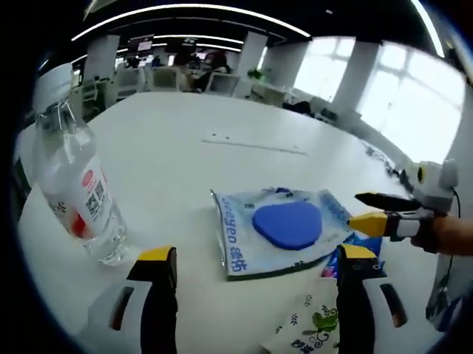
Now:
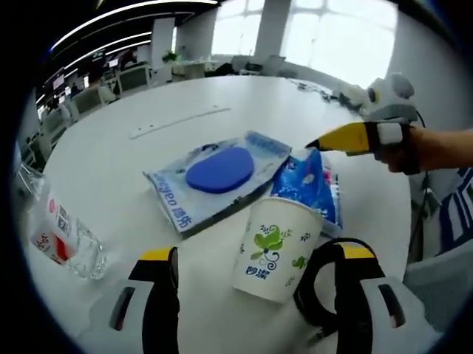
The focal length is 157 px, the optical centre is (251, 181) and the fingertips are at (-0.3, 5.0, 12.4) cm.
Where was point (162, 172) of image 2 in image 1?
[230, 199]
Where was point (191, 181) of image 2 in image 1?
[257, 222]
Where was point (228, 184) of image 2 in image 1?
[294, 242]
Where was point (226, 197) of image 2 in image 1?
[287, 256]
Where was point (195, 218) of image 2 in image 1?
[250, 267]
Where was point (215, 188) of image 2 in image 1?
[279, 241]
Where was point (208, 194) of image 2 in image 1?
[270, 244]
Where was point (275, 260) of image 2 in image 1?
[323, 340]
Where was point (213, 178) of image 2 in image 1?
[280, 230]
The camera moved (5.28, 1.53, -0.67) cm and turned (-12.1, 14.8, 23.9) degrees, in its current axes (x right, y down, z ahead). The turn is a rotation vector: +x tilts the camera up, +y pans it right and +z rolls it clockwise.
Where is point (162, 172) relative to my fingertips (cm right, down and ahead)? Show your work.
Same point in image 1: (230, 199)
Lens distortion: too large to triangulate
Estimated depth ≈ 20.3 cm
Right of the camera ≈ -13.1 cm
Down from the camera ≈ -1.3 cm
From the fingertips = (right, down, depth) - fingertips = (-13.1, -1.3, 20.3) - (-0.3, 5.0, 12.4) = (-12.8, -6.3, 7.9) cm
Between the fingers? no
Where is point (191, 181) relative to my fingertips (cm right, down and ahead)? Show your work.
Same point in image 1: (257, 222)
Lens distortion: too large to triangulate
Estimated depth ≈ 19.8 cm
Right of the camera ≈ -8.0 cm
Down from the camera ≈ -0.1 cm
From the fingertips = (right, down, depth) - fingertips = (-8.0, -0.1, 19.8) - (-0.3, 5.0, 12.4) = (-7.7, -5.1, 7.4) cm
Between the fingers? no
